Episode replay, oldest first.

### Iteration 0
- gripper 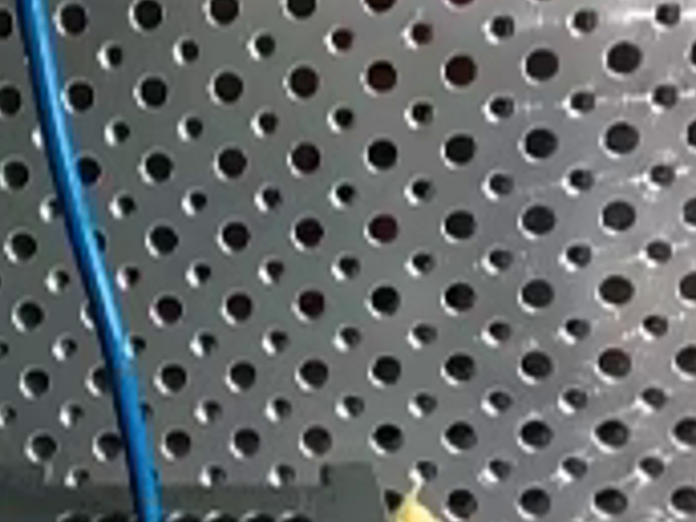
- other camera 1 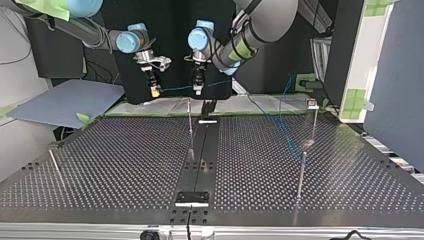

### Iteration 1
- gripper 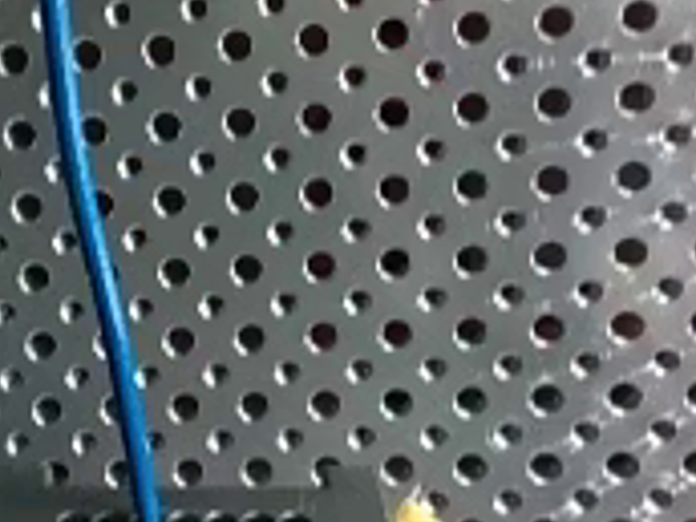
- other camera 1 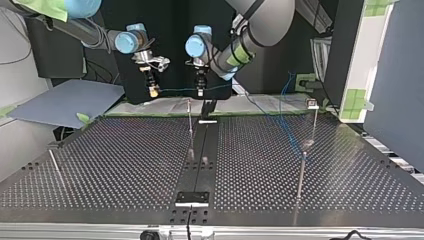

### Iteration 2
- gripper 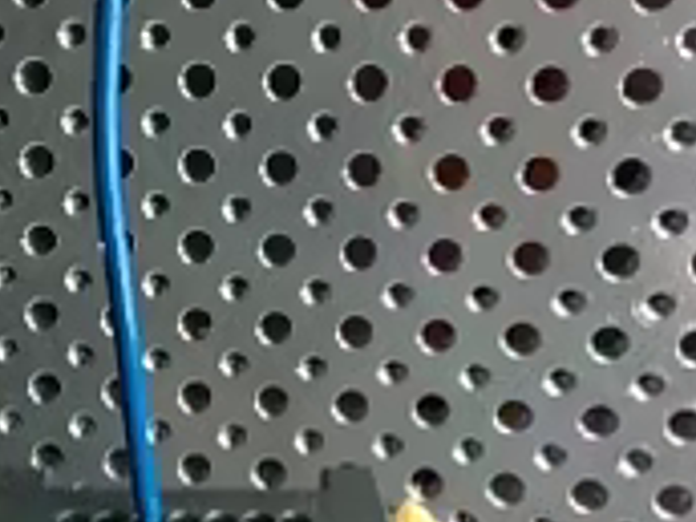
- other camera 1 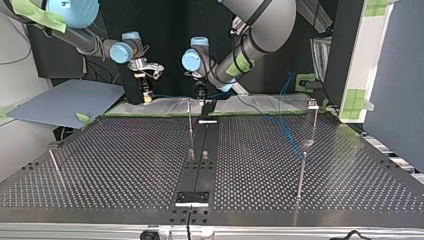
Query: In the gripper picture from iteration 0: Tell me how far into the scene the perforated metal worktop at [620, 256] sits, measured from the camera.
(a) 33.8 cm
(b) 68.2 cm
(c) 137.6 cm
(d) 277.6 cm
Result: (a)
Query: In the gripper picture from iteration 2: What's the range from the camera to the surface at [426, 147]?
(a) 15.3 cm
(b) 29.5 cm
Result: (b)
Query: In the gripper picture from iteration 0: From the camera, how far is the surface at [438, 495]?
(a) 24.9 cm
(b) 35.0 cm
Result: (b)
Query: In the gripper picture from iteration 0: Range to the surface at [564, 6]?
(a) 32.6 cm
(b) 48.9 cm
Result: (a)
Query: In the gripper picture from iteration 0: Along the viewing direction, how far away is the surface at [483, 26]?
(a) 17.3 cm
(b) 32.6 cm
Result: (b)
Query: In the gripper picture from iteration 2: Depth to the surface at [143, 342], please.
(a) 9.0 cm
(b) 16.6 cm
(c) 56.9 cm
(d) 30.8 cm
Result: (d)
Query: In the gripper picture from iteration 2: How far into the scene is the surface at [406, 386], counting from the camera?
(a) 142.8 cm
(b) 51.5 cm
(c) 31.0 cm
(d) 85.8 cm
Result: (c)
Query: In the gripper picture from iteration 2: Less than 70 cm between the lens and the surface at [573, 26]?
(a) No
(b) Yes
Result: (b)
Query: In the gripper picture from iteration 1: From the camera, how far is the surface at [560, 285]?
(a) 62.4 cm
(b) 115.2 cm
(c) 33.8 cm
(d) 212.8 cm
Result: (c)
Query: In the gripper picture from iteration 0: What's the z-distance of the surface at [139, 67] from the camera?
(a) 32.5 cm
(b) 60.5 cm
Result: (a)
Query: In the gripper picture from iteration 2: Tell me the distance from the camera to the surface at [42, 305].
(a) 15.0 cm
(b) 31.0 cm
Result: (b)
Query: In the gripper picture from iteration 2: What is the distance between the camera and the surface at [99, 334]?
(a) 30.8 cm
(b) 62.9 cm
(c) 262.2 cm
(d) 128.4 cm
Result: (a)
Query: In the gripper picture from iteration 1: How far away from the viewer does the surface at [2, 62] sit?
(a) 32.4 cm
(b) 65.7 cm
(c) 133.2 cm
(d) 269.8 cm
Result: (a)
